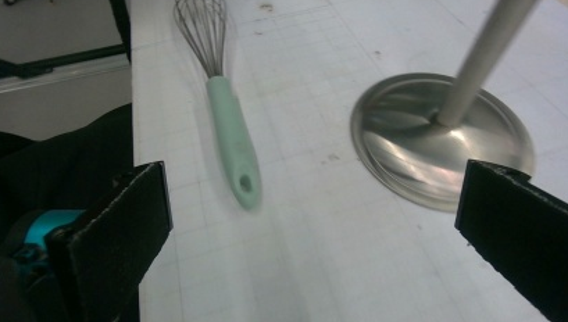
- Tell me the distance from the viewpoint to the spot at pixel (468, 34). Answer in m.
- 0.335 metres
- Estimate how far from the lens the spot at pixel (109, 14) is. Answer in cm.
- 157.5 centimetres
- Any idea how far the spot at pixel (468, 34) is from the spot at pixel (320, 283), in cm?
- 31.8 centimetres
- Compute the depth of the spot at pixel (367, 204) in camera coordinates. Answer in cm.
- 22.8 centimetres
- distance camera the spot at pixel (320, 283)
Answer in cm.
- 19.9 centimetres
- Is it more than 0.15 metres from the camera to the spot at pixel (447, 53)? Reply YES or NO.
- YES
